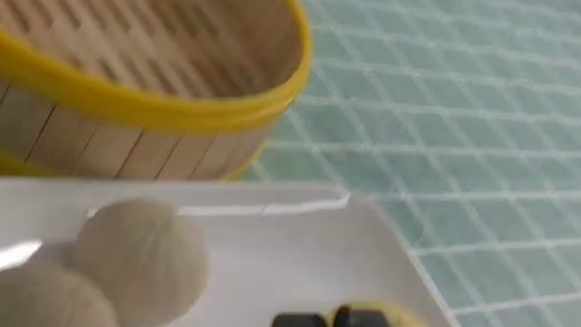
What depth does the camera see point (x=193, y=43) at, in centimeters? About 49.8 cm from the camera.
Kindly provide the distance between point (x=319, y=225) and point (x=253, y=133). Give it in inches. About 2.3 in.
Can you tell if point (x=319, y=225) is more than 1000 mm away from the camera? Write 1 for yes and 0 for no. 0
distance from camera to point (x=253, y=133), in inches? It's roughly 17.1 in from the lens.
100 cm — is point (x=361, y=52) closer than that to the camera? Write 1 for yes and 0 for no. 1
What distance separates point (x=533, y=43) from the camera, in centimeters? About 87.6 cm.
